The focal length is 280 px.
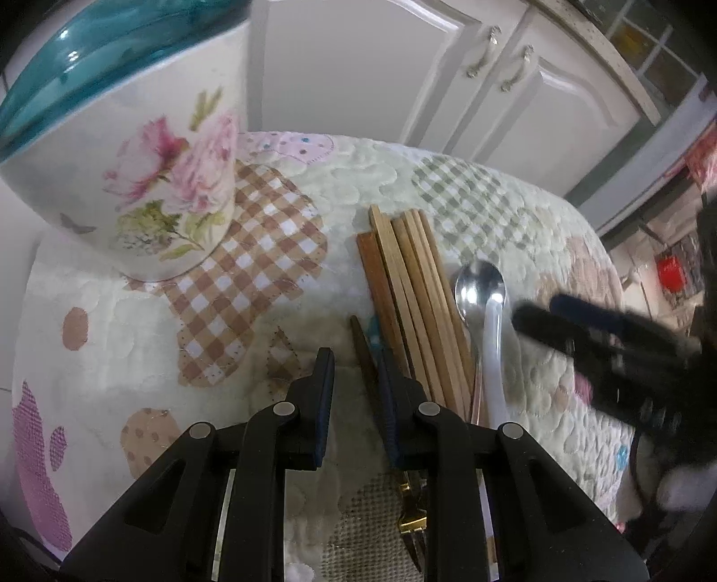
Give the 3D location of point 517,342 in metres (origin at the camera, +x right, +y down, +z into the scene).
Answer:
(0.107, 0.033, 0.157)

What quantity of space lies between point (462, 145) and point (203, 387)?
561mm

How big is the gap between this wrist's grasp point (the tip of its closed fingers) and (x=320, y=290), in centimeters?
4.1

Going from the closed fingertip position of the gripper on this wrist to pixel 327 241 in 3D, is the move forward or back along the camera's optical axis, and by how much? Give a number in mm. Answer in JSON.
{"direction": "forward", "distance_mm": 23}

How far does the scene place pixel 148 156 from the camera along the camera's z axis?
0.06 metres

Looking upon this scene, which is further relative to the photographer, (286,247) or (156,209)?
(286,247)

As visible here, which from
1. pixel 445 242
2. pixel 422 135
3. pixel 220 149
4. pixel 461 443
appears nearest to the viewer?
pixel 461 443

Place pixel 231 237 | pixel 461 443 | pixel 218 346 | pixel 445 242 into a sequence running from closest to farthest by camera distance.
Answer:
pixel 461 443, pixel 218 346, pixel 231 237, pixel 445 242

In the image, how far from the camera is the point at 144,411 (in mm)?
96

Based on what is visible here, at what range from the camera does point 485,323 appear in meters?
0.15

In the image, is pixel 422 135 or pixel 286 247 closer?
pixel 286 247

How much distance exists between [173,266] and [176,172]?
6.2cm

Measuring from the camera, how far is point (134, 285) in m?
0.12

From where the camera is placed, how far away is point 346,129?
41.8cm

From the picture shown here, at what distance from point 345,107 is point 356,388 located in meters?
0.42

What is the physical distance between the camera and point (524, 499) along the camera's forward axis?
0.138ft

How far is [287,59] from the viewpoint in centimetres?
27.6

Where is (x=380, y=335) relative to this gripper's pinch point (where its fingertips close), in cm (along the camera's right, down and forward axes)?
(1.3, -1.3, 0.8)

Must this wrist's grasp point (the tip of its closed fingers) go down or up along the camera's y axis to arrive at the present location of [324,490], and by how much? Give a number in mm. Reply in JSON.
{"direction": "down", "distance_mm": 57}

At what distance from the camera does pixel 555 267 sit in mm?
196

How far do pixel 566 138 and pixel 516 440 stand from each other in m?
0.67

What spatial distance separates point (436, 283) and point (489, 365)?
58 mm

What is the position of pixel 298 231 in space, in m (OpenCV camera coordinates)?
(-0.032, -0.035, 0.152)

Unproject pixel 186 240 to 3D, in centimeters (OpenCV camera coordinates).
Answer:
(-7.7, -2.4, 10.9)

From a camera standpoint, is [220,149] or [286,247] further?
[286,247]

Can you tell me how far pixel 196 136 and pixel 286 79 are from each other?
360mm

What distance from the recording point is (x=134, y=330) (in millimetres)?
110
